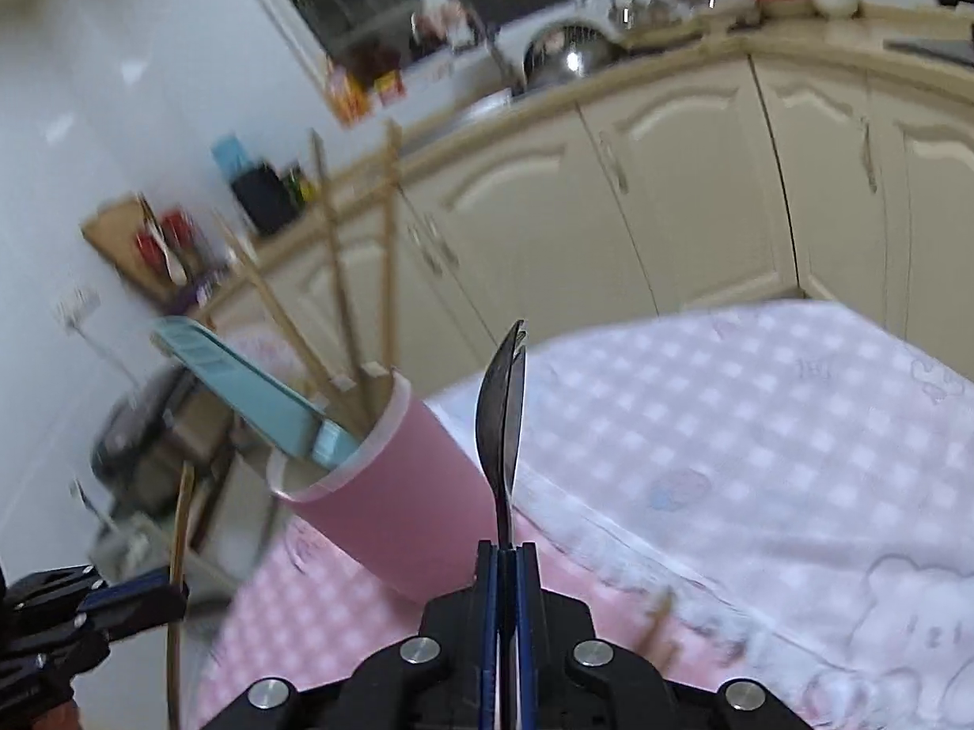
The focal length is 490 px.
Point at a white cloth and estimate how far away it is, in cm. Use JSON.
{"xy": [839, 509], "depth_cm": 18.4}
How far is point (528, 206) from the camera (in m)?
1.022
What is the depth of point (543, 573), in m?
0.244
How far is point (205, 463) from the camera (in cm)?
84.2
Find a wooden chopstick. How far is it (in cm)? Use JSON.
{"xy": [316, 142], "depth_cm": 129.4}
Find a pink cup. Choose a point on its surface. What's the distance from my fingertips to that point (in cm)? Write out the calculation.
Where the fingertips would meet: at (512, 570), depth ~ 12.9 cm
Pink cup: at (408, 506), depth ~ 20.5 cm
Ahead = object depth - fingertip depth = 20.5 - 12.9 = 7.6 cm
Right of the fingertips ~ -4.4 cm
Down from the fingertips ~ -0.6 cm
Distance = sqrt(ahead**2 + right**2 + down**2) = sqrt(7.6**2 + (-4.4)**2 + (-0.6)**2) = 8.8 cm
